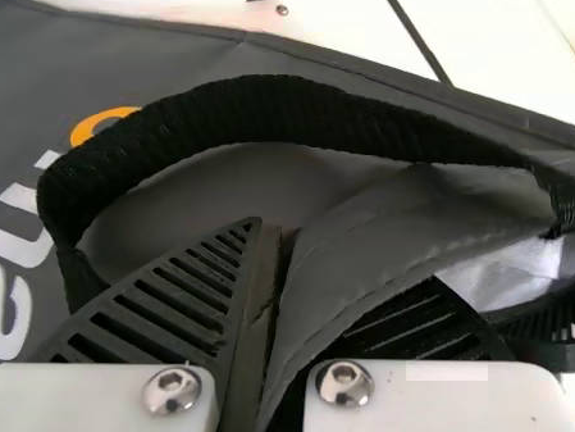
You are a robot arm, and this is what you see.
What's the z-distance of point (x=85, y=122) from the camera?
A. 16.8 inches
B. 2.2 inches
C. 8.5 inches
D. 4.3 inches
A
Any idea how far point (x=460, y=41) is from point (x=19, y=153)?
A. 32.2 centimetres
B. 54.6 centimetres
B
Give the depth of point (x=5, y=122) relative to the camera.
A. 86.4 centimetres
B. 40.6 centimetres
B
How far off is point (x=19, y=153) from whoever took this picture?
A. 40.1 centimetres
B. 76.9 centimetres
A
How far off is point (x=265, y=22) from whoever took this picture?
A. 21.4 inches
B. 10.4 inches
A
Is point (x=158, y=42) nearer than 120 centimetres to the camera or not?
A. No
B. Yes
B
